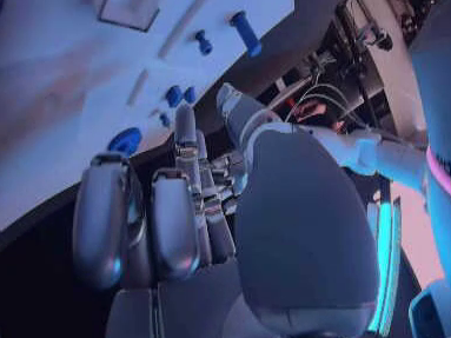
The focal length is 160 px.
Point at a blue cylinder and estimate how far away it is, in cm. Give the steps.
Position in the image: (239, 21)
Opposite edges: (236, 14), (256, 54)
Apparent size = √((256 − 236)² + (54 − 14)²) = 45 px
Real size ≈ 4.6 cm
Depth = focal length × real size ÷ apparent size = 160 × 4.6 ÷ 45 = 16.4 cm
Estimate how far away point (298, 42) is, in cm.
37.4
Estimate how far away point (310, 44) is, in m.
0.441
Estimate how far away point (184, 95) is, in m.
0.236
